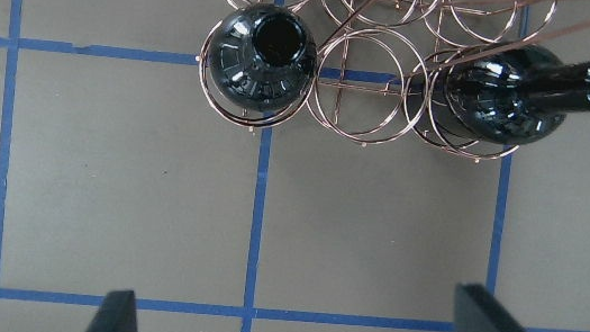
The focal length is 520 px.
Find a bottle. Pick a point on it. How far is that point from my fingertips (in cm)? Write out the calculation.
Where the fingertips would meet: at (292, 297), depth ≈ 16.0 cm
Bottle: at (262, 48), depth ≈ 24.1 cm
Ahead = object depth - fingertip depth = 24.1 - 16.0 = 8.1 cm
Right of the fingertips ≈ -0.8 cm
Down from the fingertips ≈ -8.5 cm
Straight-line distance = √(ahead² + right² + down²) = √(8.1² + (-0.8)² + (-8.5)²) = 11.8 cm
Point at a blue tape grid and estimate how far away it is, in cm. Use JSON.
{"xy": [262, 313], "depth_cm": 50.6}
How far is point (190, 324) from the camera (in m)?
0.503
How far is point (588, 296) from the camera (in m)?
0.521
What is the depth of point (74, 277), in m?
0.497
